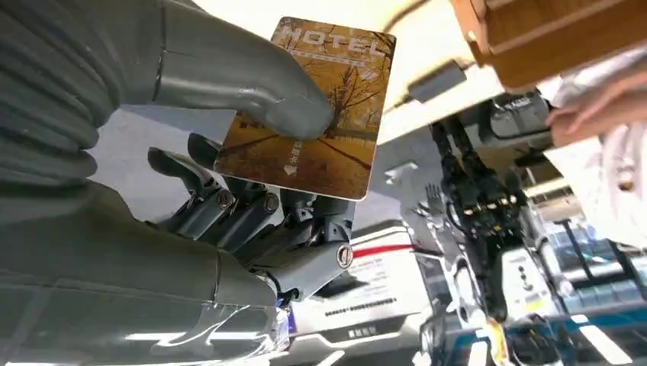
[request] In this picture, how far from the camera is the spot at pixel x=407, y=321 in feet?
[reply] 24.0 feet
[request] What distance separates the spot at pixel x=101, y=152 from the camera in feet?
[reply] 6.0 feet
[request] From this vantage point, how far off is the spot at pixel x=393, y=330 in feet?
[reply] 24.3 feet
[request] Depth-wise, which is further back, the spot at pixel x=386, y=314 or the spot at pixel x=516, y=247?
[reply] the spot at pixel x=386, y=314
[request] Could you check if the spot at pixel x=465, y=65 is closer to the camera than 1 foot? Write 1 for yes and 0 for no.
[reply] 0
